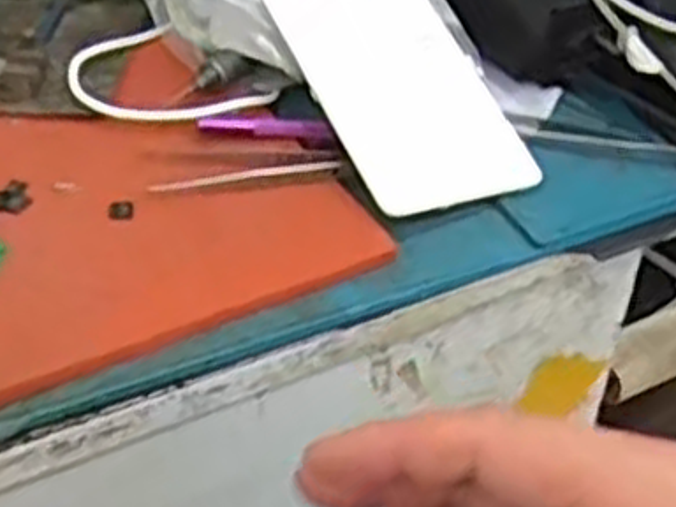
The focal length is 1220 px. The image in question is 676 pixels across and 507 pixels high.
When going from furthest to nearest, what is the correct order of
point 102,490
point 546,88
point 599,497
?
point 546,88
point 102,490
point 599,497

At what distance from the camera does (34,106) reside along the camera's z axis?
58.3cm

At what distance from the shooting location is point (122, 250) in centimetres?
51.8

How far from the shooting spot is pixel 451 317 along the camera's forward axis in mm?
543

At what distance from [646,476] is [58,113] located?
38.1 centimetres

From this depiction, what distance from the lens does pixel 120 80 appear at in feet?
1.971

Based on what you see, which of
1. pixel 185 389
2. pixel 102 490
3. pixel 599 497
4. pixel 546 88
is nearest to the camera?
pixel 599 497

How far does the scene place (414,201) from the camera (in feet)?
1.778

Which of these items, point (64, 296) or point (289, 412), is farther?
point (289, 412)

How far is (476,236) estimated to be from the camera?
537 millimetres

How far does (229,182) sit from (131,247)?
56 mm

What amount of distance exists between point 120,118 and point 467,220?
0.555 ft

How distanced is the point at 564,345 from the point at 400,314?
0.425 feet

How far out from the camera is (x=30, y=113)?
1.896 feet

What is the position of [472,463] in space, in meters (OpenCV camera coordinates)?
(0.032, 0.050, 0.293)

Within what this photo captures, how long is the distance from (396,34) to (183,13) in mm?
111

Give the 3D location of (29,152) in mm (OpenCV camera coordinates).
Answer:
(-140, -46, 556)

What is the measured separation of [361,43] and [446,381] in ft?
0.548

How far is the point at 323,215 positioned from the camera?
0.536 metres

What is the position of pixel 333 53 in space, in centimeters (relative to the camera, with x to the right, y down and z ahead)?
(-0.2, -9.4, 57.3)

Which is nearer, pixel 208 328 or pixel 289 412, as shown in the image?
pixel 208 328

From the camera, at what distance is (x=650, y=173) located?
23.03 inches

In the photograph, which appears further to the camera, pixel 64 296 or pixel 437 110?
pixel 437 110
